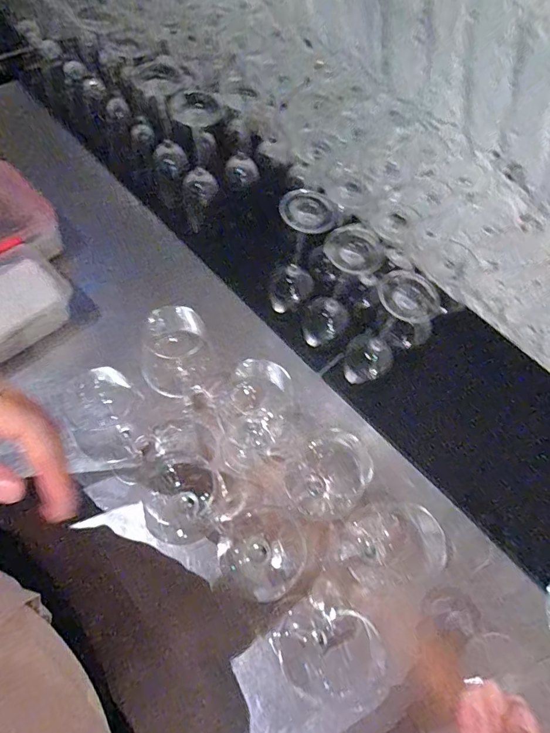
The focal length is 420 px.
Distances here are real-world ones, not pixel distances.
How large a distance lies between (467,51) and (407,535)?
65.6cm

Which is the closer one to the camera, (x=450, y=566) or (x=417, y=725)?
(x=417, y=725)

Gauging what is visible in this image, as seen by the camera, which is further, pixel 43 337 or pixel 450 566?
pixel 43 337

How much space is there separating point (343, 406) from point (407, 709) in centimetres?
36.9

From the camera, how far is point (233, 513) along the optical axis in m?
0.563

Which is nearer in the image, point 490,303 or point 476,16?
point 476,16

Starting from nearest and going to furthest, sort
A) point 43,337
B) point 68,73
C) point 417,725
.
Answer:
1. point 417,725
2. point 43,337
3. point 68,73

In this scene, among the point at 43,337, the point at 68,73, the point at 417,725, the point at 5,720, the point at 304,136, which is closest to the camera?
the point at 5,720

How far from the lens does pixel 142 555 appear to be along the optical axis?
0.530 m

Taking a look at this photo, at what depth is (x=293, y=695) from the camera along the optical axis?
1.581 feet

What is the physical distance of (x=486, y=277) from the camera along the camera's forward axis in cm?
73.0

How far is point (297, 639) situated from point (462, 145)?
72.1 centimetres

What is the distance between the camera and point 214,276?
2.395 ft

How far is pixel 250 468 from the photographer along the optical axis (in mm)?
591

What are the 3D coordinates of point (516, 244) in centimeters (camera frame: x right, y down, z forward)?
(38.0, -19.2, 66.3)

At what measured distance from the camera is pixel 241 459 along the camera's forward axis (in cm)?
59.5

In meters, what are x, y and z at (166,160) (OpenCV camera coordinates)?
(-0.176, -0.332, 0.684)

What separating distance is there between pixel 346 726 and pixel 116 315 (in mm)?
613

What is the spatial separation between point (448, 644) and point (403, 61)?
81.1cm

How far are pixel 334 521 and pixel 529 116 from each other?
1.938ft

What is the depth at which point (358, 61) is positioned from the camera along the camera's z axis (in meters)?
0.678

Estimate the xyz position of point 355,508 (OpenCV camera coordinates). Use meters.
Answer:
(0.110, 0.194, 0.579)

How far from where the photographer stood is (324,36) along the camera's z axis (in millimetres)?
695
